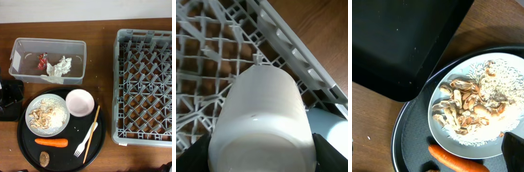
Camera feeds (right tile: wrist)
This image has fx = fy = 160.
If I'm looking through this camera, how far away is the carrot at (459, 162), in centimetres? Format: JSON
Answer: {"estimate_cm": 27.1}
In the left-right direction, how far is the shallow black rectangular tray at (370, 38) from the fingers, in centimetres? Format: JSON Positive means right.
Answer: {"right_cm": -7.8}
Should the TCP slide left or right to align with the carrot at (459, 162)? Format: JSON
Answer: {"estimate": "right"}
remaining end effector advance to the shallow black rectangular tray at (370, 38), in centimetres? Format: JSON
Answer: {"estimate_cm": 14.8}
